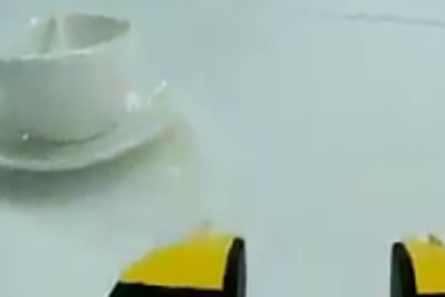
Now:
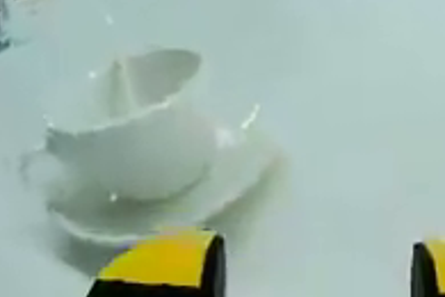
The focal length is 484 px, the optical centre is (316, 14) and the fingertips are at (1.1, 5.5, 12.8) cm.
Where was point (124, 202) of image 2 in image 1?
[35, 140]
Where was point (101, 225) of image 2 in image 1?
[11, 152]
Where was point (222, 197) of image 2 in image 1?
[120, 147]
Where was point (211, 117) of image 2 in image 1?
[127, 81]
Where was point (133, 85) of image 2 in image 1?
[65, 35]
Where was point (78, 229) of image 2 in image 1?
out of view
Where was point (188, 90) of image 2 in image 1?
[111, 47]
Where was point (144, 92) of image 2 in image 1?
[73, 40]
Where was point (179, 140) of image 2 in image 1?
[93, 90]
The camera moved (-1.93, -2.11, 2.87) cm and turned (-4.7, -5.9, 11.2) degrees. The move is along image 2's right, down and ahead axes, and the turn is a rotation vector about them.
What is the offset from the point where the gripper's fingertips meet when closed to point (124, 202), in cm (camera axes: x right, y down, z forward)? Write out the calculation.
Same point in image 1: (35, 140)
Lens distortion: too large to triangulate
Depth by eye ≈ 23.0 cm
Right of the camera ≈ -10.3 cm
Down from the camera ≈ 10.0 cm
From the fingertips = (right, down, depth) - fingertips = (-10.3, 10.0, 23.0) - (1.1, 5.5, 12.8) = (-11.4, 4.5, 10.2) cm
Is that point where the fingertips would close? no
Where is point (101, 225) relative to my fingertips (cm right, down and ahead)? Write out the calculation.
Same point in image 1: (11, 152)
Lens distortion: too large to triangulate
Depth by eye ≈ 21.6 cm
Right of the camera ≈ -11.2 cm
Down from the camera ≈ 10.9 cm
From the fingertips = (right, down, depth) - fingertips = (-11.2, 10.9, 21.6) - (1.1, 5.5, 12.8) = (-12.3, 5.4, 8.8) cm
Is that point where the fingertips would close? no
